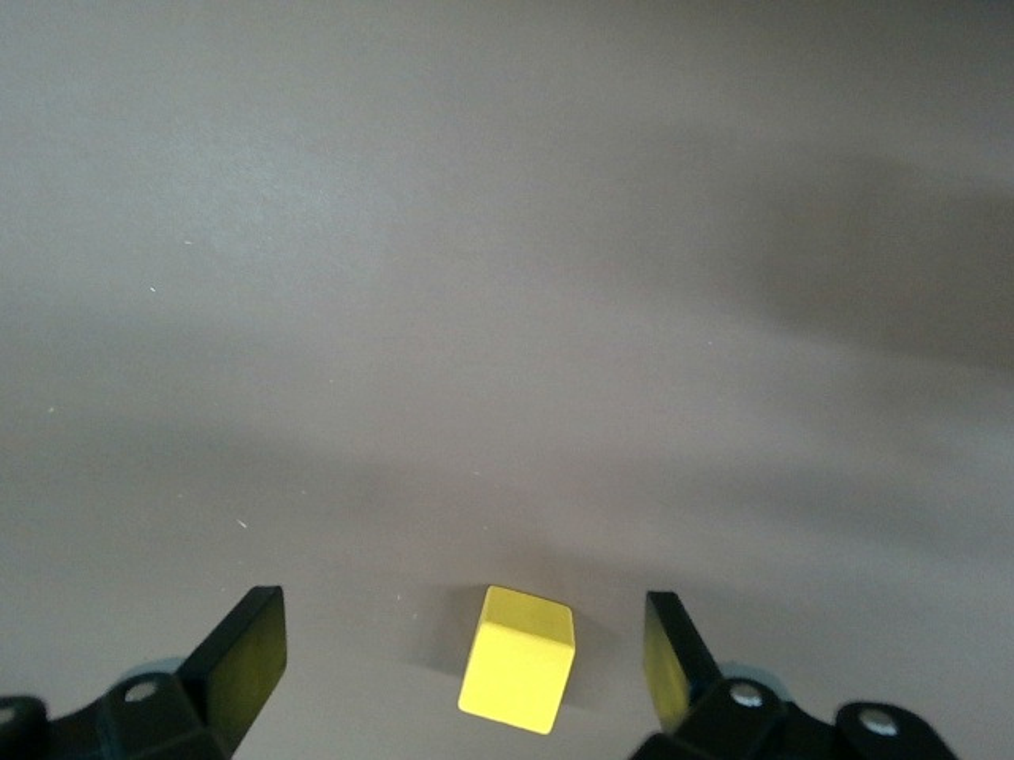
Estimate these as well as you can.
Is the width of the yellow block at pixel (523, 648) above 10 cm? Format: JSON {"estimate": false}
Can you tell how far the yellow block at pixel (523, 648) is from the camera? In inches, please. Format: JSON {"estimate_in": 12.0}
